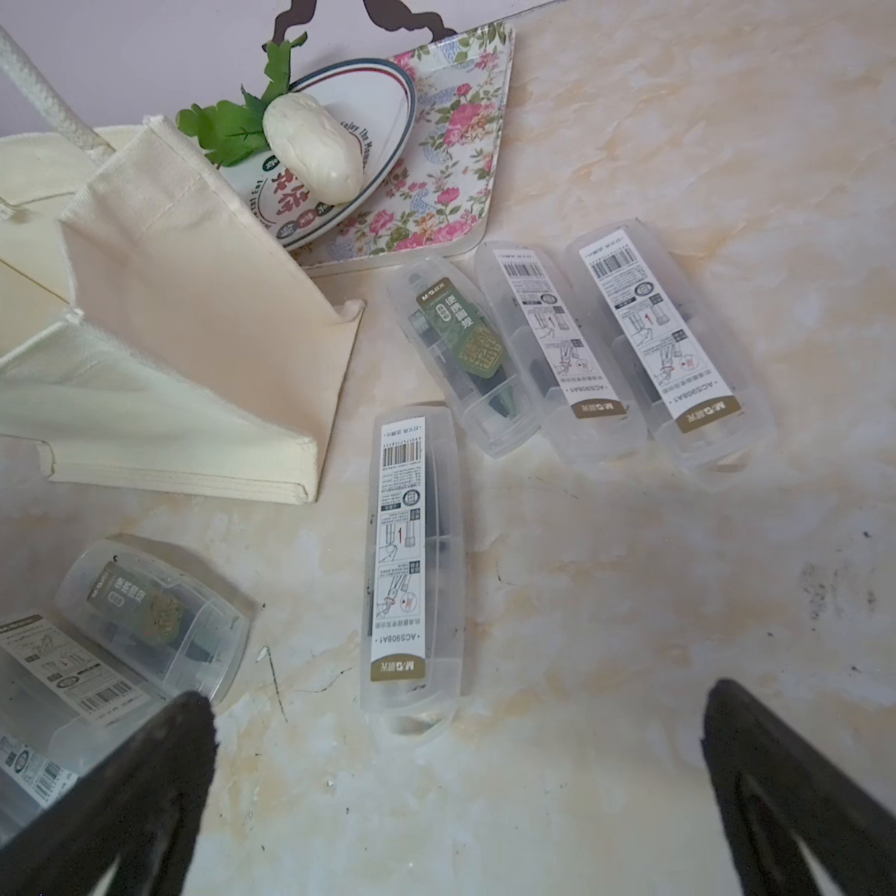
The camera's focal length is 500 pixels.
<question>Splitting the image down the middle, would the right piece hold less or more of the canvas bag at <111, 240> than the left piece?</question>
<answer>less</answer>
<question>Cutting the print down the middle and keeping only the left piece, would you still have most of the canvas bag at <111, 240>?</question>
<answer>yes</answer>
